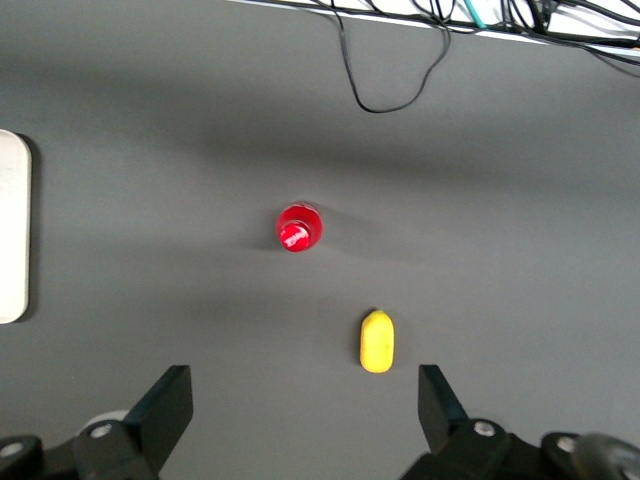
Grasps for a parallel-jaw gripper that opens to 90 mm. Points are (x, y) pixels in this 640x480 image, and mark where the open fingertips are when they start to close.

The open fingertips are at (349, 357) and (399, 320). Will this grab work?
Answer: Yes

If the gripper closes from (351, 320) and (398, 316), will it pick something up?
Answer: Yes

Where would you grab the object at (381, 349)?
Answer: [[351, 337], [396, 336]]

